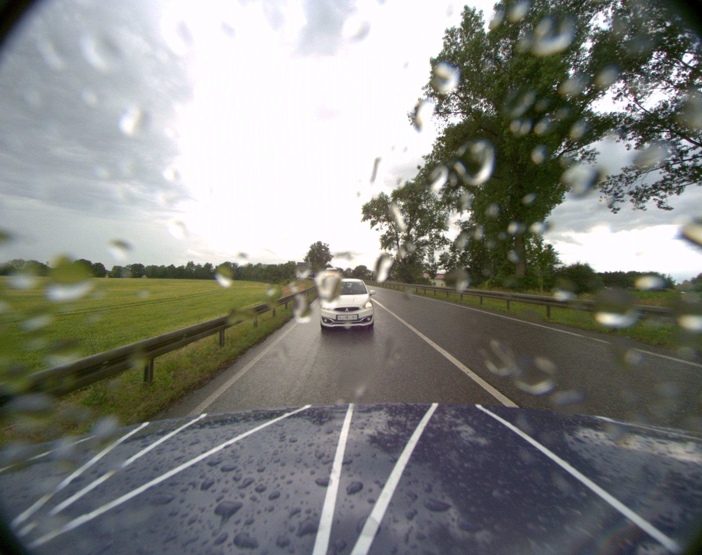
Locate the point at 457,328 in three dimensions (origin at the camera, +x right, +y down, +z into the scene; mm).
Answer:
(3220, 1483, 7557)

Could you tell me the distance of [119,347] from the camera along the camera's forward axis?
1024cm

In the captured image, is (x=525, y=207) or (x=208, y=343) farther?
(x=525, y=207)

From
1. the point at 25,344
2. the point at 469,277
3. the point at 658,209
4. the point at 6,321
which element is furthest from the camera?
the point at 469,277

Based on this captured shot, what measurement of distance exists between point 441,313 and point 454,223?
3814 centimetres

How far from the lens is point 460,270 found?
47688mm

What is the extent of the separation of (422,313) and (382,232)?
1787 inches

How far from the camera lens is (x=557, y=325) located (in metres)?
7.70

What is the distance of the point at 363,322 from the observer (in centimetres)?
692

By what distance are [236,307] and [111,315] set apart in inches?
353

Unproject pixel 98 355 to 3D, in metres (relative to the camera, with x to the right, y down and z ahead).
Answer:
(-9.32, 2.77, 9.05)

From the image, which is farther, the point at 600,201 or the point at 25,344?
the point at 600,201

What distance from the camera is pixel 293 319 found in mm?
9963

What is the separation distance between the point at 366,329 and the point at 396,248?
47926mm

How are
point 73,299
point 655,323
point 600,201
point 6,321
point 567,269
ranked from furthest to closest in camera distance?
1. point 567,269
2. point 73,299
3. point 600,201
4. point 6,321
5. point 655,323

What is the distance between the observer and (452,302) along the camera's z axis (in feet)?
48.5

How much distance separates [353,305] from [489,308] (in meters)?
8.21

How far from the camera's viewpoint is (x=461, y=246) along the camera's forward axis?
51.2 metres

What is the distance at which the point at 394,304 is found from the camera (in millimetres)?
14543

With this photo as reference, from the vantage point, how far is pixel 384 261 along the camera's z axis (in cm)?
5901

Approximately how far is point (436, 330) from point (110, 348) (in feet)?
42.3

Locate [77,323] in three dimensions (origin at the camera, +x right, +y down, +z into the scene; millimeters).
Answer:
(-18131, 2839, 16275)

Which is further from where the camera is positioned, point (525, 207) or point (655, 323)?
point (525, 207)
